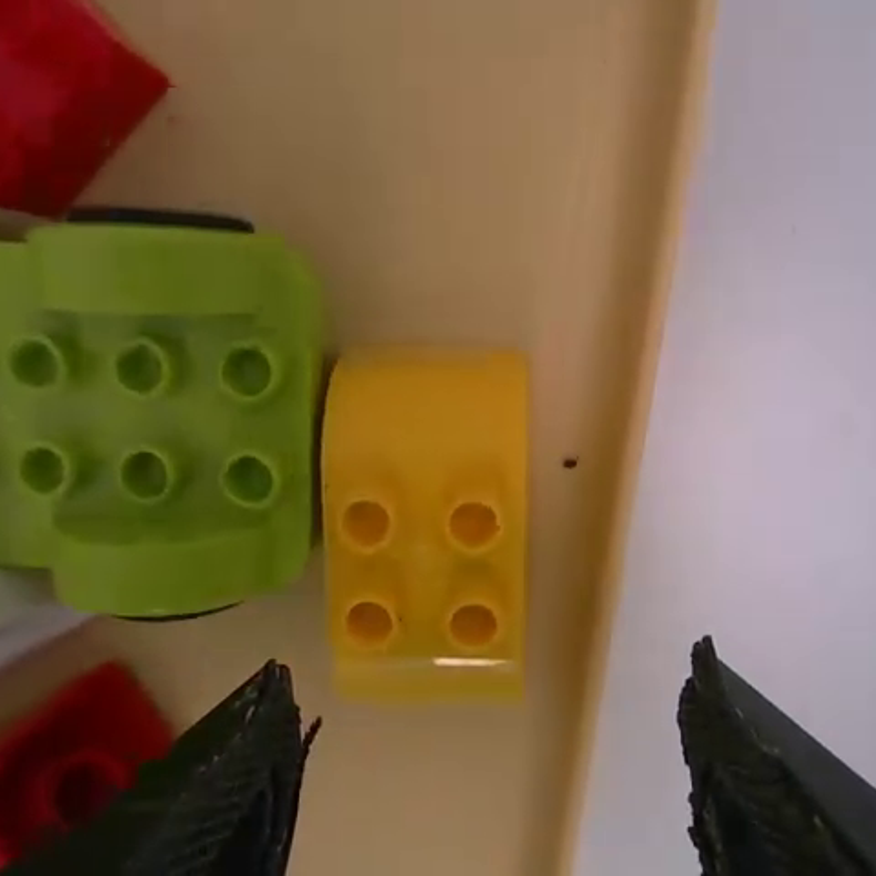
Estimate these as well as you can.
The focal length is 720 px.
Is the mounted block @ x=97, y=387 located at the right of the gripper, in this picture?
no
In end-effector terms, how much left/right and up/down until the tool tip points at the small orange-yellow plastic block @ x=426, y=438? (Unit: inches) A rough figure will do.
0 inches left and 1 inch up to line up with the small orange-yellow plastic block @ x=426, y=438.
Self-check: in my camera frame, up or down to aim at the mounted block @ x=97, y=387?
The gripper should go up.
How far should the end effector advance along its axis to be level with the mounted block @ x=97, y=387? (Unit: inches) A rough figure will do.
That'd be 1 inch.
